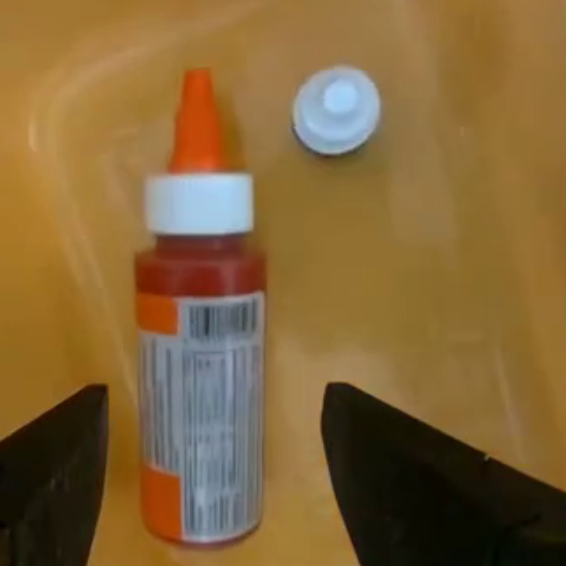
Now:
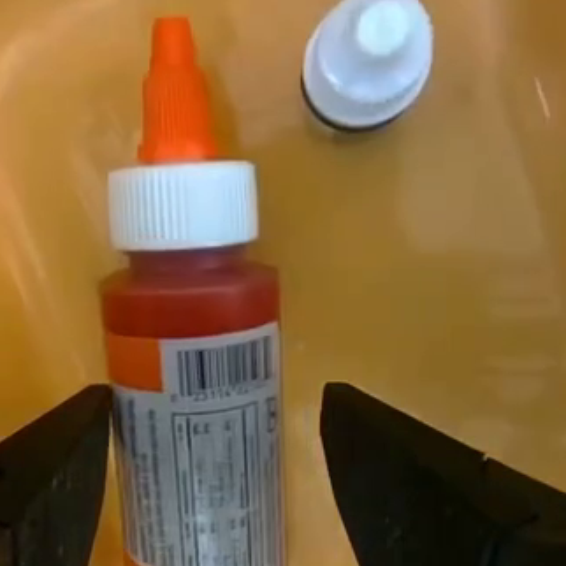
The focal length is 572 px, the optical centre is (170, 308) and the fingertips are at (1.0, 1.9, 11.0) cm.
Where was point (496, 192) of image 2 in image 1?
[429, 206]
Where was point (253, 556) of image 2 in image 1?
[237, 463]
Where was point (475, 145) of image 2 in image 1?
[414, 171]
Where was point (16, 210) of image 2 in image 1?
[71, 203]
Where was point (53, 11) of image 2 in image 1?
[107, 59]
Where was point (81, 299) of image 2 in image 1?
[118, 267]
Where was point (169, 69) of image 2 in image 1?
[194, 106]
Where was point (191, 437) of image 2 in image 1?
[196, 369]
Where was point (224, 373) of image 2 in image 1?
[222, 325]
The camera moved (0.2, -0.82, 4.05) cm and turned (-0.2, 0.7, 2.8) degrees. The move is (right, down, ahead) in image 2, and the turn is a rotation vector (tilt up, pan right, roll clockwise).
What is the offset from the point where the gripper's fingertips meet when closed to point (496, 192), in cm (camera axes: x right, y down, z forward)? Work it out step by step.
In image 1: (429, 206)
Lens distortion: small
Without the rotation = (429, 206) rotated by (0.2, -0.7, -2.8) degrees = (415, 192)
Shift in x = 415 − 496 = -81 px
Pixels from centre = 415 − 170 = 245 px
Depth = (focal length × move right − pixels from centre × move ahead) ÷ shift = (572 × 0.2 − 245 × 4.05) ÷ (-81) = (114.4 − 992.25) ÷ (-81) = -877.85 ÷ (-81) = 10.8 cm
Right of the camera = (x − centre x) × depth ÷ focal length = (496 − 170) × 10.8 ÷ 572 = 6.2 cm
Down from the camera = (y − centre y) × depth ÷ focal length = (192 − 308) × 10.8 ÷ 572 = -2.2 cm
Offset = (right, down, depth) − fingertips = (6.2, -2.2, 10.8) − (1.0, 1.9, 11.0) = (5.2, -4.1, -0.2) cm
Is that point where the fingertips would close? no
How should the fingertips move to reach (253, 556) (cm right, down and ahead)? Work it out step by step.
In image 1: (237, 463)
Lens distortion: small
Without the rotation = (237, 463) rotated by (0.2, -0.7, -2.8) degrees = (237, 457)
Shift in y = 457 − 556 = -99 px
Pixels from centre = 457 − 308 = 149 px
Depth = (focal length × move down − pixels from centre × move ahead) ÷ shift = (572 × (-0.82) − 149 × 4.05) ÷ (-99) = (-469.04 − 603.45) ÷ (-99) = -1072.49 ÷ (-99) = 10.8 cm
Right of the camera = (x − centre x) × depth ÷ focal length = (253 − 170) × 10.8 ÷ 572 = 1.6 cm
Down from the camera = (y − centre y) × depth ÷ focal length = (556 − 308) × 10.8 ÷ 572 = 4.7 cm
Offset = (right, down, depth) − fingertips = (1.6, 4.7, 10.8) − (1.0, 1.9, 11.0) = (0.6, 2.8, -0.2) cm
Is that point where the fingertips would close? no
